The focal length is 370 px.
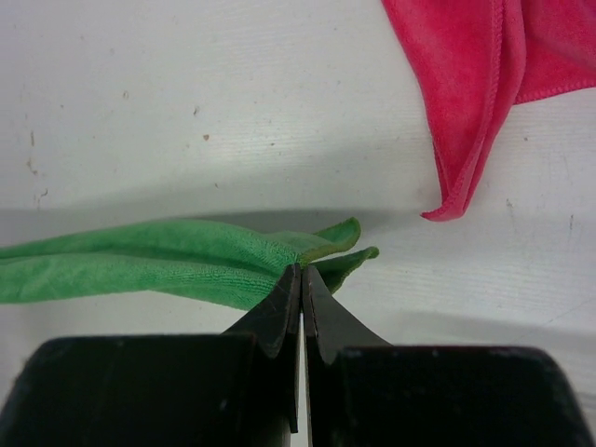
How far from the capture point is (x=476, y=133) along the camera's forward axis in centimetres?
25.9

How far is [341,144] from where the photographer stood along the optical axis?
31.2cm

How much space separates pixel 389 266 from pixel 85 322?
0.403 metres

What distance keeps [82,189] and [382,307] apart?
368 mm

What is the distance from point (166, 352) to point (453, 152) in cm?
27.1

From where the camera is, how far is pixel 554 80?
0.813 ft

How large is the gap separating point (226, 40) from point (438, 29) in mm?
183

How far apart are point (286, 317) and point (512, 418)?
0.066 metres

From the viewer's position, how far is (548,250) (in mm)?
271

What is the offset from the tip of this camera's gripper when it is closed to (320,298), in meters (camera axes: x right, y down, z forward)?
(0.006, 0.002, -0.044)

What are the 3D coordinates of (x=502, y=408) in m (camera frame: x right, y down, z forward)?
(0.016, 0.015, 0.030)

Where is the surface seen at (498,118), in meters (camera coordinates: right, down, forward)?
(0.135, -0.077, 0.253)

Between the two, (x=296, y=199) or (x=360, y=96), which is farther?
(x=296, y=199)

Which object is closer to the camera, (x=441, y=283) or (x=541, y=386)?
(x=541, y=386)

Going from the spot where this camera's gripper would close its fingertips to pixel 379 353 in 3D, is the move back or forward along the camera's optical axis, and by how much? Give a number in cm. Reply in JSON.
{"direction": "back", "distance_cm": 11.6}

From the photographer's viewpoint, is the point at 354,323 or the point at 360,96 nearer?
the point at 354,323

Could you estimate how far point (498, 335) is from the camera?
0.969 feet

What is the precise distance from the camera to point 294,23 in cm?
30.6

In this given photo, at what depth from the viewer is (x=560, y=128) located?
10.03 inches

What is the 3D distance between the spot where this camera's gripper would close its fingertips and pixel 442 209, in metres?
0.149

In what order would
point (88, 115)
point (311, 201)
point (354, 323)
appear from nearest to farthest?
point (354, 323) → point (311, 201) → point (88, 115)

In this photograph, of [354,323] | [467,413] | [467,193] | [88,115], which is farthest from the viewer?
[88,115]

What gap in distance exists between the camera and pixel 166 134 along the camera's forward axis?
37.3 cm

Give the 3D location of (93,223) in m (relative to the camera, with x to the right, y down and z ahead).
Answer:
(-0.253, -0.006, 0.434)

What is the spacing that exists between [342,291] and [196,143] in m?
0.201

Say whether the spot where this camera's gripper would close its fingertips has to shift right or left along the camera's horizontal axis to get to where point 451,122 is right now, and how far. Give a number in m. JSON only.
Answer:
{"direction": "right", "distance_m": 0.106}

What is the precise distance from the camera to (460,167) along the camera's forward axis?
267 millimetres
